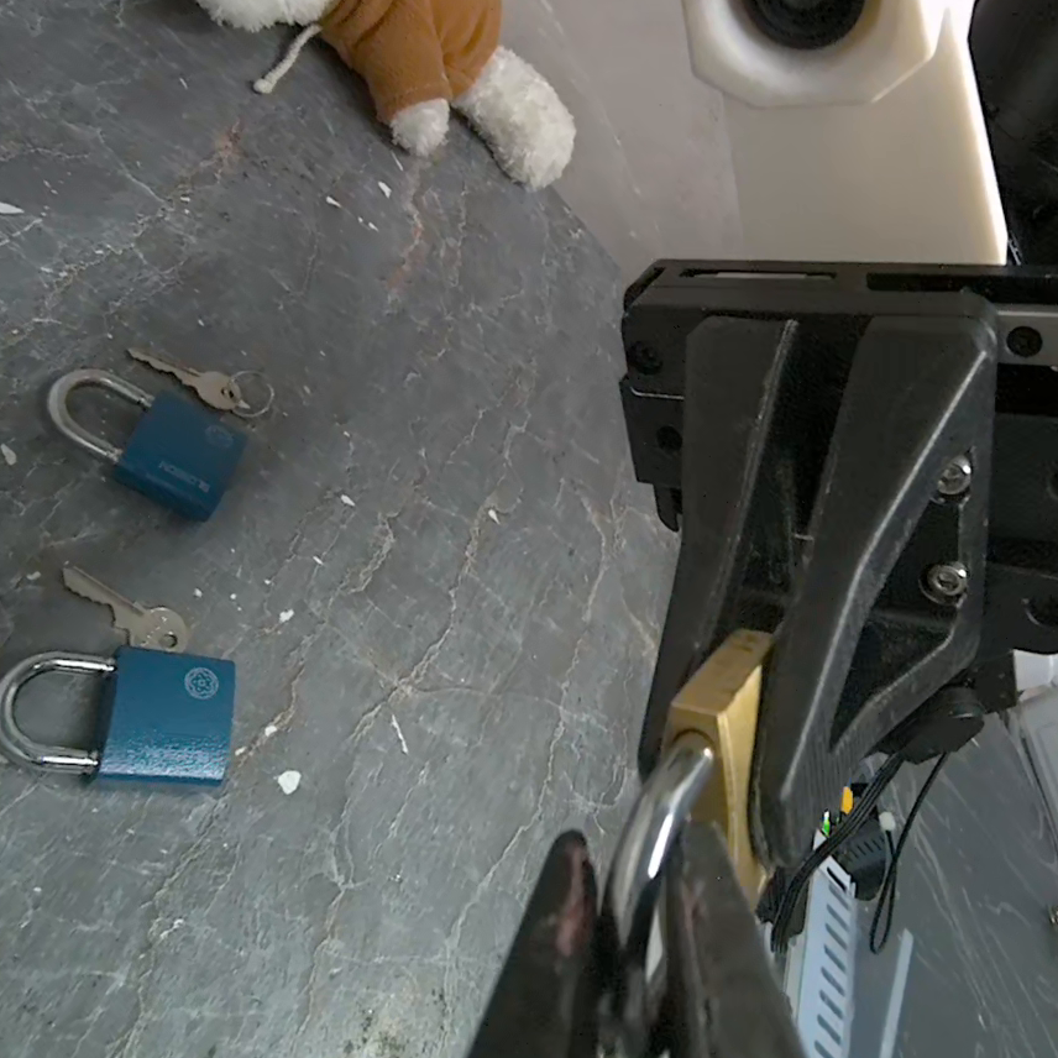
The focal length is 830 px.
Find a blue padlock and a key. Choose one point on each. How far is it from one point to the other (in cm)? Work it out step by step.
Blue padlock: at (184, 448), depth ≈ 29.7 cm
Key: at (151, 623), depth ≈ 27.1 cm
Offset across the image ≈ 5.3 cm
Depth offset = 29.7 − 27.1 = 2.6 cm
Straight-line distance = √(offset across the image² + depth offset²) = √(5.3² + 2.6²) = 5.9 cm
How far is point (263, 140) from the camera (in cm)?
44.0
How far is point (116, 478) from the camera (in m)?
0.285
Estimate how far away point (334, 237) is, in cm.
43.9
